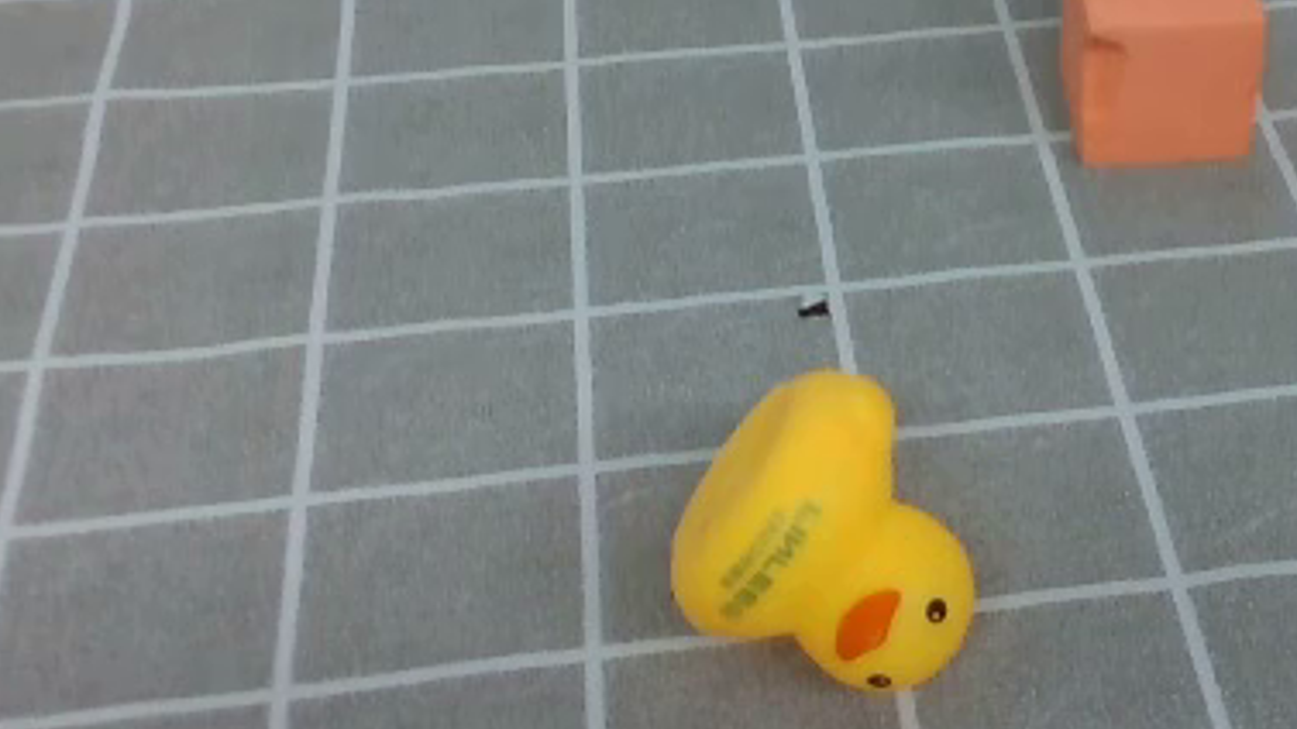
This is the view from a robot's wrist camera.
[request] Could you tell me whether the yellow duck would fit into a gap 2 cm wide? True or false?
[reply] False
